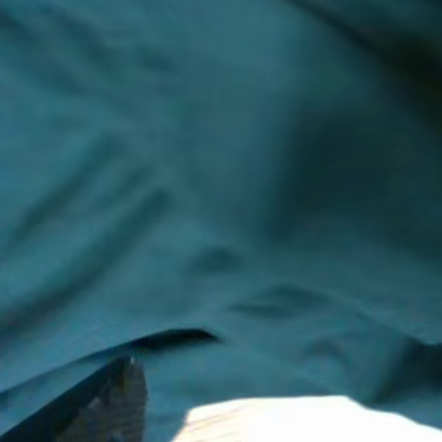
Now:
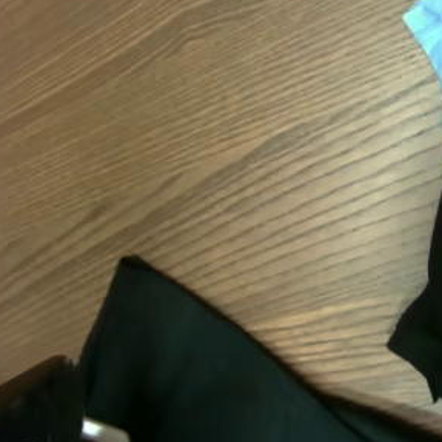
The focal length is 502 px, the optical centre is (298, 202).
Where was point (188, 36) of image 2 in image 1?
out of view
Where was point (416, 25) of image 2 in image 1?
out of view
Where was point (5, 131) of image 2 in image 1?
out of view
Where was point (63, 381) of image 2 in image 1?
on the gripper
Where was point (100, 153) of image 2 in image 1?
out of view
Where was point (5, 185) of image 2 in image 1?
out of view
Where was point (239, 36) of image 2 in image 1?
out of view
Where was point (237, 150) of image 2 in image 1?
out of view
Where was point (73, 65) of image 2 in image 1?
out of view
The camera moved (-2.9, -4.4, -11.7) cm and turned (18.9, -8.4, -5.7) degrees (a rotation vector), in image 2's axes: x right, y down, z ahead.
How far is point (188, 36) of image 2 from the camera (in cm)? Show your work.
Same point in image 1: out of view, so can't triangulate
Depth: about 34.2 cm
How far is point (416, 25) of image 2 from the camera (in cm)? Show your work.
Same point in image 1: out of view, so can't triangulate
Depth: about 28.7 cm
